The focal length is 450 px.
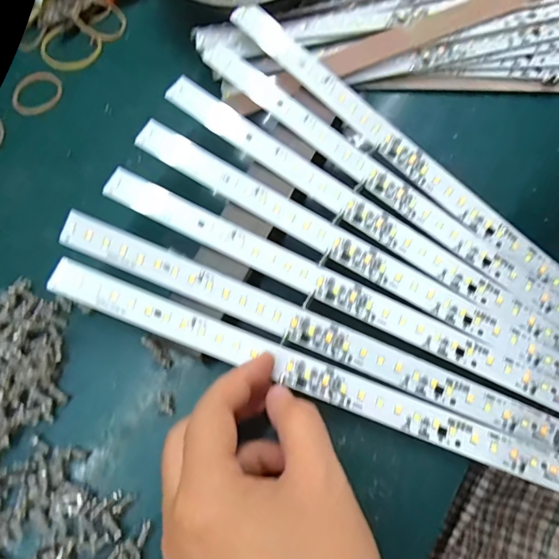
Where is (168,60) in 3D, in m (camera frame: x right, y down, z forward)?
(-0.081, -0.159, 0.324)

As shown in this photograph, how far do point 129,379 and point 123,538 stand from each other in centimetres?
7.8

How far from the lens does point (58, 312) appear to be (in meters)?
0.26

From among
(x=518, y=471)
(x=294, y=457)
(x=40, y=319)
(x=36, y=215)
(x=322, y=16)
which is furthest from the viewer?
(x=322, y=16)

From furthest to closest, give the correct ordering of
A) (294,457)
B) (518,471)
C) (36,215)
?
(36,215) → (518,471) → (294,457)

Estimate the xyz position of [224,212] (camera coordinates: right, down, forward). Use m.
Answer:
(-0.032, -0.039, 0.259)

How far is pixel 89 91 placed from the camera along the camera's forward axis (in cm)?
32.6

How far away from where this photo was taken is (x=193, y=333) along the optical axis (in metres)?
0.24

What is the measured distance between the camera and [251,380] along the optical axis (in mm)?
211

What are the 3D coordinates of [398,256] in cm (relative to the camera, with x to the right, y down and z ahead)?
(6.8, -1.3, 25.7)

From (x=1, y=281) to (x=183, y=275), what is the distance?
4.64 inches

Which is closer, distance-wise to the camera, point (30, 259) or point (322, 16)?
point (30, 259)

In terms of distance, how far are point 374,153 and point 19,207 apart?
230 mm

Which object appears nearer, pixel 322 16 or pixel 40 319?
pixel 40 319

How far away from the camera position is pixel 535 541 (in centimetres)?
23.7

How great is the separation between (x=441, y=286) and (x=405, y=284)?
0.02 m

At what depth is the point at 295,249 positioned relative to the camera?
0.26 meters

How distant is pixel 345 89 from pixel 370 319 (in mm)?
150

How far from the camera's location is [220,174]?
26.5 centimetres

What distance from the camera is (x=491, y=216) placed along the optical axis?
0.27m

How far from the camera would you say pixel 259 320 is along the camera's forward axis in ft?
0.79

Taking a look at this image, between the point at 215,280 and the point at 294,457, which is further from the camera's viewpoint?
the point at 215,280

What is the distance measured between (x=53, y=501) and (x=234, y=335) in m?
0.12
